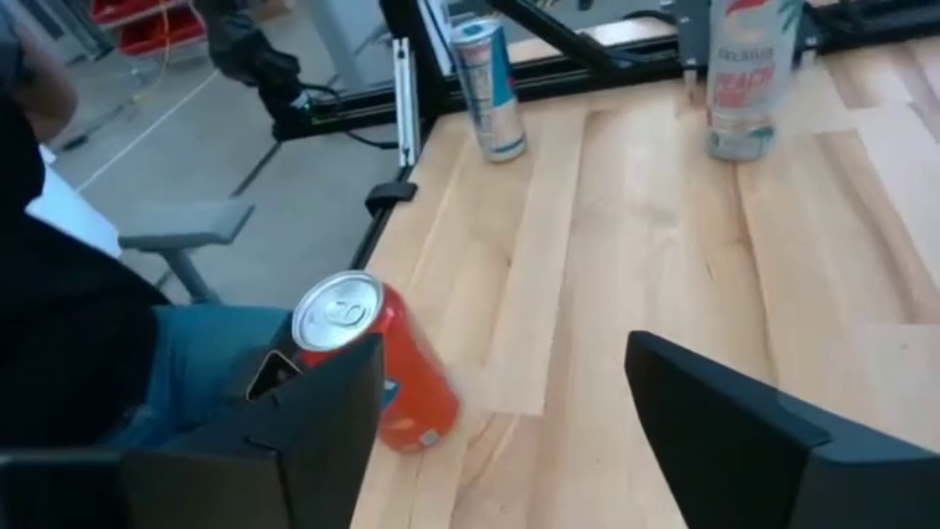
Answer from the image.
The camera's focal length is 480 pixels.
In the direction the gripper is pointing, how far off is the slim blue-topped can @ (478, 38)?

384 mm along the approach axis.

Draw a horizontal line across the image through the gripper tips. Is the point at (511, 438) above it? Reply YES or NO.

NO.

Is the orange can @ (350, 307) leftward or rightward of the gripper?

Pretty sure it's left.

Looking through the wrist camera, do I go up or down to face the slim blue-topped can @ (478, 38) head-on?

Shift up, then it points at the slim blue-topped can @ (478, 38).

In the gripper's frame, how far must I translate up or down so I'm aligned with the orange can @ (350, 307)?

The TCP, moving up or down in the tool frame to center on the orange can @ (350, 307), needs to go 55 mm down.

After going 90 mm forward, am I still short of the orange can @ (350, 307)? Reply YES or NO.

YES

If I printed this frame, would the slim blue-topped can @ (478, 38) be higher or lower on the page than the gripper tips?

In the frame, the slim blue-topped can @ (478, 38) appears higher than the gripper tips.

